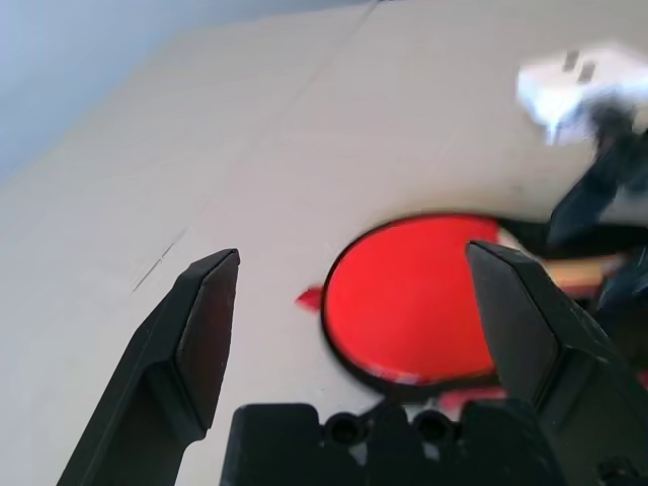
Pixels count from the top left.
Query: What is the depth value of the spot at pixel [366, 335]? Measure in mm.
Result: 334 mm
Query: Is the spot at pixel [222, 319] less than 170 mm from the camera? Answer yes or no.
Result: yes
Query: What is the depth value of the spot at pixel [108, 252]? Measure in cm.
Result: 53.0 cm
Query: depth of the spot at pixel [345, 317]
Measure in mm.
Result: 351 mm
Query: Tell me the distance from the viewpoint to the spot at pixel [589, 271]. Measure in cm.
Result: 30.0 cm
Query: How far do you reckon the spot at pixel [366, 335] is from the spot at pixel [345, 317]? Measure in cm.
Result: 2.7 cm
